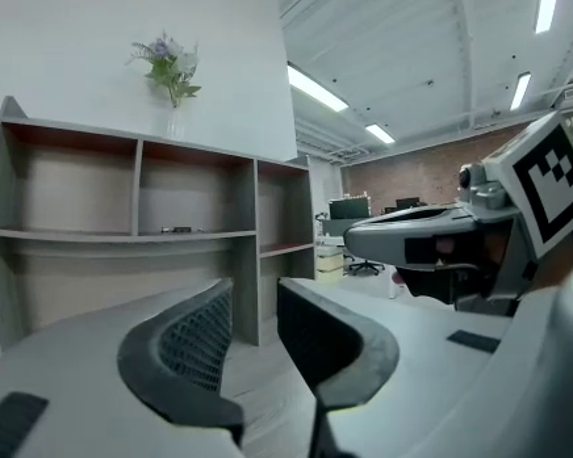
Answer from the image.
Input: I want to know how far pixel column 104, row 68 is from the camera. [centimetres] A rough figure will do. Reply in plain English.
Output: In this image, the depth of pixel column 104, row 68 is roughly 32 centimetres.
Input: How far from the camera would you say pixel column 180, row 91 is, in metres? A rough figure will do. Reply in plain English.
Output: Pixel column 180, row 91 has a depth from the camera of 0.43 metres.
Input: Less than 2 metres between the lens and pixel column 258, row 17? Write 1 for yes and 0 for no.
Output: 1
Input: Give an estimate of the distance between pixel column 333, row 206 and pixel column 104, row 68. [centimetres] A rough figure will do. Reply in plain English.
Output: The Euclidean distance from pixel column 333, row 206 to pixel column 104, row 68 measures 340 centimetres.
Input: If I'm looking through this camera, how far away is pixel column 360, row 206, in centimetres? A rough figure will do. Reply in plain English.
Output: The range from the camera to pixel column 360, row 206 is 309 centimetres.
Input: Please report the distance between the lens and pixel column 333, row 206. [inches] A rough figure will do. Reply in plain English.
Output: The distance from the camera to pixel column 333, row 206 is 135 inches.
